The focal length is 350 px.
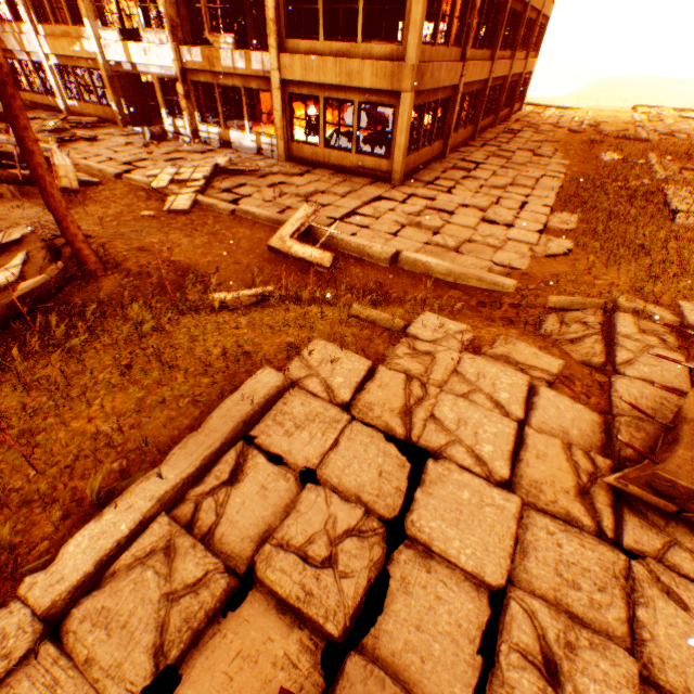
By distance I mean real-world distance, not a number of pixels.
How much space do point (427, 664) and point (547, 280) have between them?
7.22 metres

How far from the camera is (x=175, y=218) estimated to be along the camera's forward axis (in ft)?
31.1

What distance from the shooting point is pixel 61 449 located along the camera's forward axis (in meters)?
3.33

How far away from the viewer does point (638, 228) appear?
9984mm

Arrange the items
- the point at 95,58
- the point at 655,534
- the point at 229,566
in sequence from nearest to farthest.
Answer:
the point at 229,566
the point at 655,534
the point at 95,58

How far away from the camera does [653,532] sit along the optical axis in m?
2.87

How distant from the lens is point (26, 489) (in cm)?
307

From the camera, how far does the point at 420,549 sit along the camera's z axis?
2711mm

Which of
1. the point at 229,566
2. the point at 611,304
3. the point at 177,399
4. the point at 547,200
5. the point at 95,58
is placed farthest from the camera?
the point at 95,58

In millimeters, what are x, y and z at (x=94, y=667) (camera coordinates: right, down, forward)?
(-1521, 1933, 2094)

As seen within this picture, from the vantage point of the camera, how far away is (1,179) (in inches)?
382

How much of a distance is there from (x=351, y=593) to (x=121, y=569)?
5.34 feet

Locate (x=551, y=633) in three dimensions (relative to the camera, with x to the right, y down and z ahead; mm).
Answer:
(1345, 1887, 2283)

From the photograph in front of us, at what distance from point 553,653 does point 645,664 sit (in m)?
0.60

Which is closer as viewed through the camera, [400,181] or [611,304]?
[611,304]

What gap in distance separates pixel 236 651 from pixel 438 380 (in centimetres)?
298

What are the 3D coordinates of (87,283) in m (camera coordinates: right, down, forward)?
(-4.61, -1.13, 6.16)

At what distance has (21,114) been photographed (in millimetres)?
5062

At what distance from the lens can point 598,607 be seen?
247 centimetres

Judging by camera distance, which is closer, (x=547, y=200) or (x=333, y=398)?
(x=333, y=398)

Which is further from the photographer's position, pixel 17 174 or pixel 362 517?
pixel 17 174

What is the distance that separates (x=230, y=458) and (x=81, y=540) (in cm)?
116

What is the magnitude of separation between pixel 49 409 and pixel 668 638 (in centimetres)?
561
